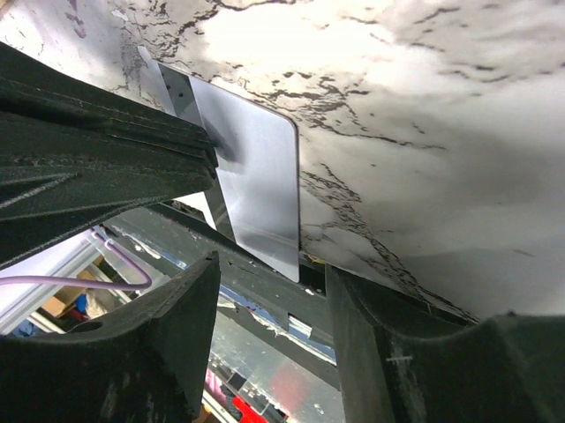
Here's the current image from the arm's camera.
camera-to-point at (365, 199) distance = 3 in
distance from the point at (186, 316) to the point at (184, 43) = 3 in
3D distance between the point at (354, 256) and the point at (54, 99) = 3 in
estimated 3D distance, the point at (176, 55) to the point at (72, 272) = 29 in
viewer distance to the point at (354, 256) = 4 in
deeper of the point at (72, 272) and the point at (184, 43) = The point at (72, 272)
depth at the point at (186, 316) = 4 in
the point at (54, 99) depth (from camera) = 3 in
